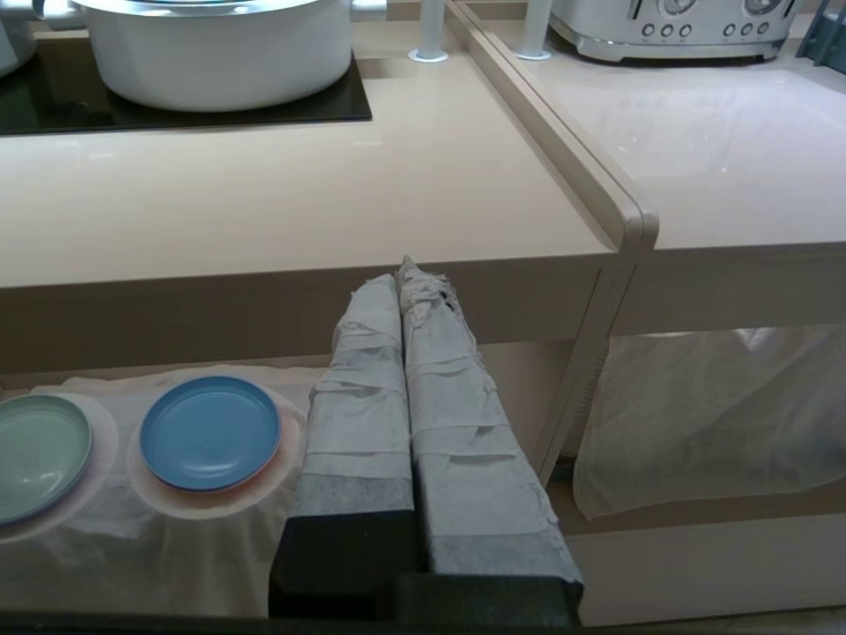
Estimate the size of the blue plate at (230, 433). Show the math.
True size ≈ 19.3 cm
Endpoints: (140, 433), (279, 433)
Size in the image = 279 − 140 = 139 px
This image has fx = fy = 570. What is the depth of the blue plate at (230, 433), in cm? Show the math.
Distance = focal length × true size ÷ size in the image = 570 × 19.3 ÷ 139 = 79.1 cm
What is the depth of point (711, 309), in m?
0.491
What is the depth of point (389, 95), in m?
0.681
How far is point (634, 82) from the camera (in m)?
0.719
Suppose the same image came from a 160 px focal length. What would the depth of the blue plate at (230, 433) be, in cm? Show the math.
Distance = focal length × true size ÷ size in the image = 160 × 19.3 ÷ 139 = 22.2 cm
